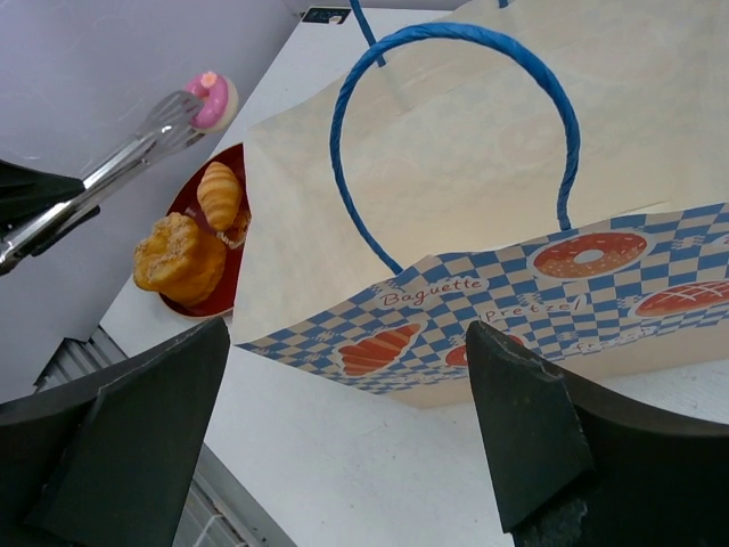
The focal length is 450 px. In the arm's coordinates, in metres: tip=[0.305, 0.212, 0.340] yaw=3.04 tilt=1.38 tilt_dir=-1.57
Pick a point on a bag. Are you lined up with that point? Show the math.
Bag: pixel (451, 147)
Going straight down, the gripper lands at: (516, 443)
Gap right in the picture ≈ 0.013 m (measured parallel to the ground, though from here the point appears left of the landing spot)
Gap up in the picture ≈ 0.183 m
Picture right, in the arm's axes = (cos(yaw), sin(yaw)) = (cos(3.04), sin(3.04)) = (-0.995, 0.101)
Picture up, in the arm's axes = (-sin(yaw), cos(yaw)) = (-0.101, -0.995)
Move = gap right × picture right + gap up × picture up = 0.013 × (-0.995, 0.101) + 0.183 × (-0.101, -0.995) = (-0.031, -0.181) m
Target = tip + move = (0.305, 0.212) + (-0.031, -0.181) = (0.274, 0.031) m
Distance to move = √((-0.031)² + (-0.181)²) = 0.184 m
Lined up (within 0.02 m)? 0.184 ≥ 0.02, so no
